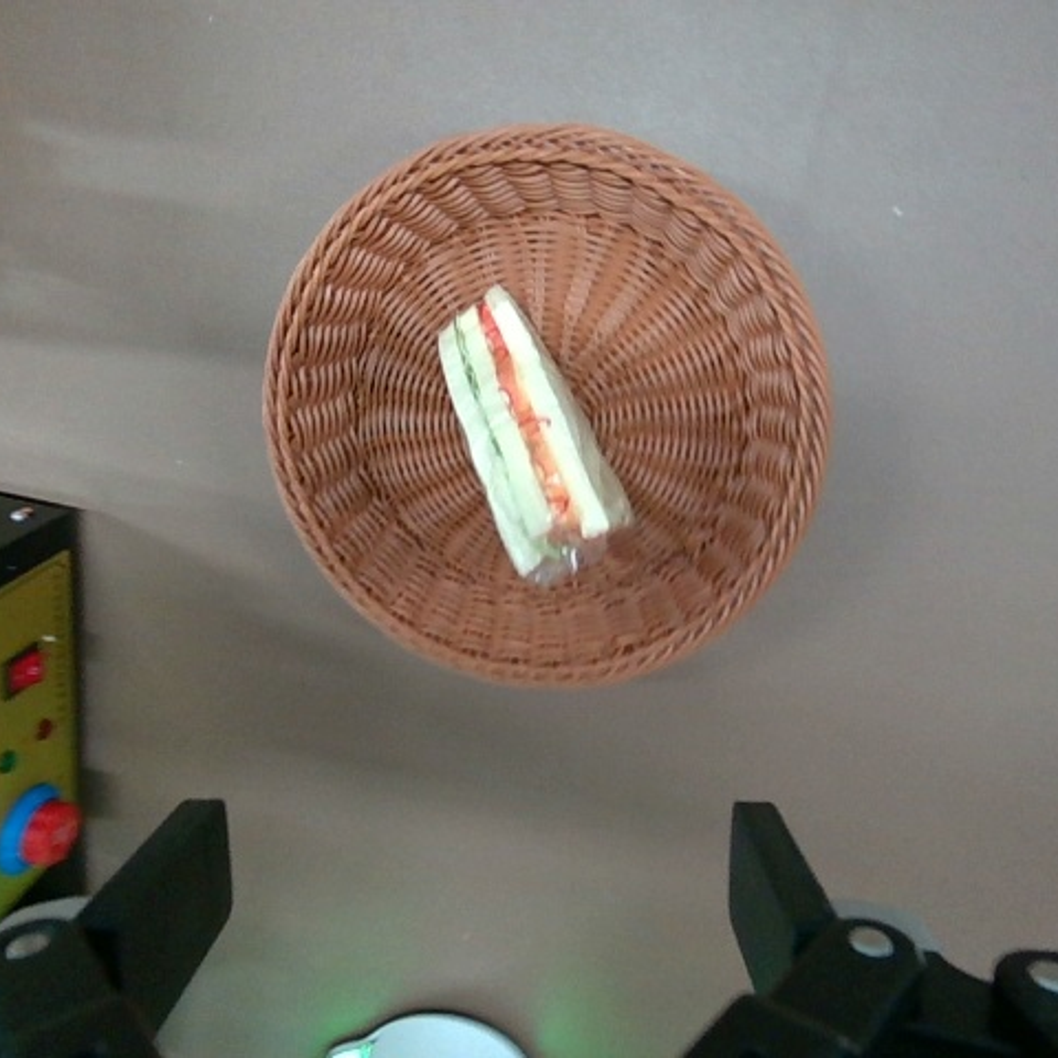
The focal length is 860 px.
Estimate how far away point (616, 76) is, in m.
0.427
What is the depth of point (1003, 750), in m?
0.541
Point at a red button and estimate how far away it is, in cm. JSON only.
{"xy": [29, 671], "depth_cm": 51.8}
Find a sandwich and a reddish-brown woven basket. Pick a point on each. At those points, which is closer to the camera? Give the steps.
Sandwich: at (527, 435), depth ≈ 40.4 cm
Reddish-brown woven basket: at (721, 331), depth ≈ 45.6 cm
Depths: 40.4 < 45.6
Closer to the camera: sandwich
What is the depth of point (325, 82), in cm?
44.2
